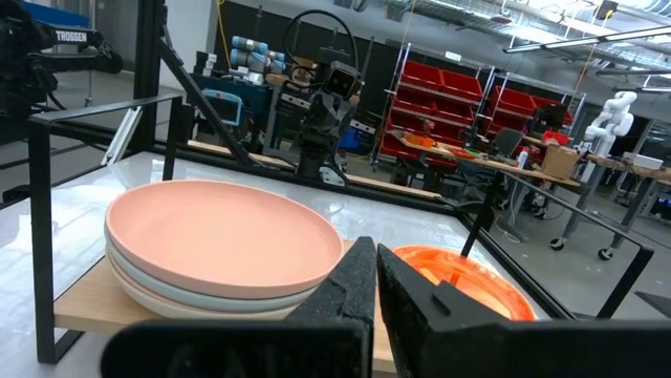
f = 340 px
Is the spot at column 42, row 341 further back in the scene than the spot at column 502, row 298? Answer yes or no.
no
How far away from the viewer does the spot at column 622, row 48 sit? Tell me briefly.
Estimated at 3.99 meters.
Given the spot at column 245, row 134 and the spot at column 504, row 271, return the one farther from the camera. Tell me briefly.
The spot at column 245, row 134, I'd say.
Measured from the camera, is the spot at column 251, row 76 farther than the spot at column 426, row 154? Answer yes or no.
no
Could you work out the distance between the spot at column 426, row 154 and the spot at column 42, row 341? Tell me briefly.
3.06 meters
